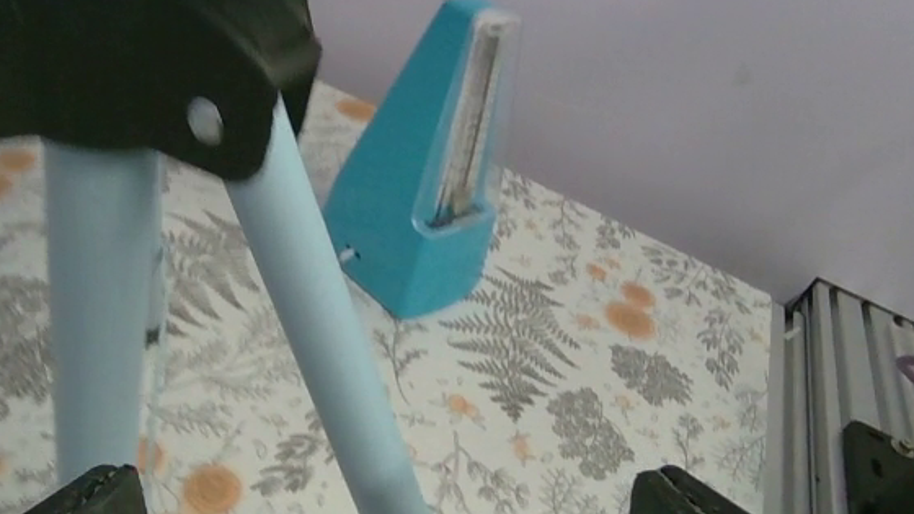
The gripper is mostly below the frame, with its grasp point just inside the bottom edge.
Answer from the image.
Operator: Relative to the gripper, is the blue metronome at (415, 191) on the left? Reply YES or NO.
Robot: NO
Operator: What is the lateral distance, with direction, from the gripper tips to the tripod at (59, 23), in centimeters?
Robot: left 4.9
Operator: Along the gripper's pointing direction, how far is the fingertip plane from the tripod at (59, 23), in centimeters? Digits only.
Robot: 3.4
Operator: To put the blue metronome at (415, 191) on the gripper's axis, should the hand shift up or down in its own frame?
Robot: down
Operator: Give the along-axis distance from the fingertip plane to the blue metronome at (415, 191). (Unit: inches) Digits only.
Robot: 13.9
